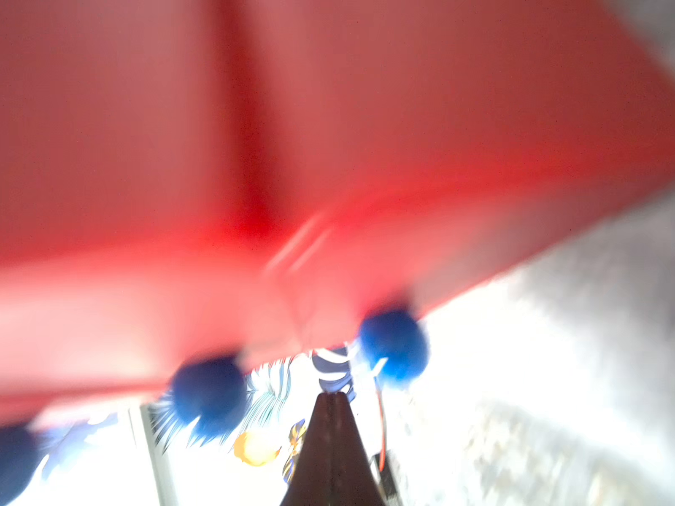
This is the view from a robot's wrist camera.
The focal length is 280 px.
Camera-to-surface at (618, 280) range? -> approximately 2.7 inches
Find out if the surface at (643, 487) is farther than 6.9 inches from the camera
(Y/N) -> N
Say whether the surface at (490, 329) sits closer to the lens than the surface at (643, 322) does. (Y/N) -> N
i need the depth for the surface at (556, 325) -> approximately 3.4 inches
